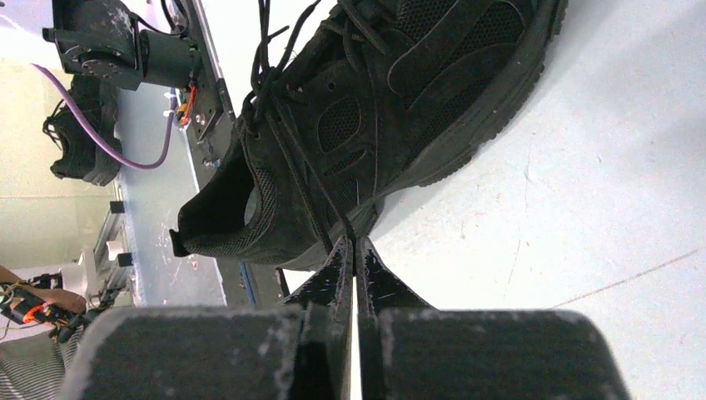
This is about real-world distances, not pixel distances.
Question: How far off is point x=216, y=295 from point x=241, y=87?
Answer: approx. 257 mm

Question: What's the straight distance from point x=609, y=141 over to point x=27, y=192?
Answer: approx. 1836 mm

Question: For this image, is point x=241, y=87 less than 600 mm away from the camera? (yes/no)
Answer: yes

